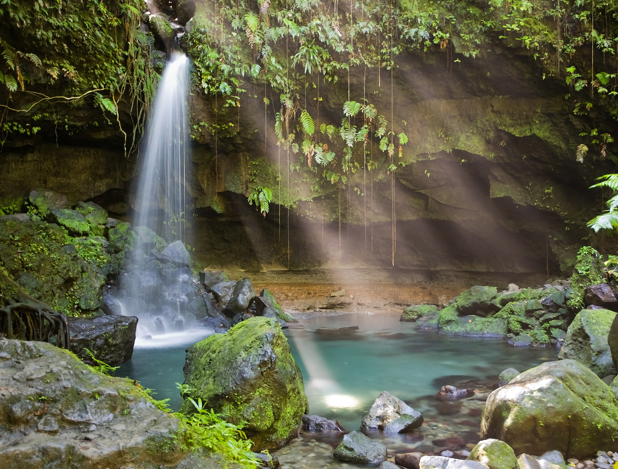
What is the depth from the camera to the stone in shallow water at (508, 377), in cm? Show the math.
Edge pixels: (498, 386), (518, 370)
True span parallel to the image plane ~ 39.9 cm
Apparent span = sqrt((518 - 498)**2 + (386 - 370)**2) = 26 px
Focal length ~ 410 px
Depth = focal length * true span / apparent span = 410 * 39.9 / 26 = 629.2 cm
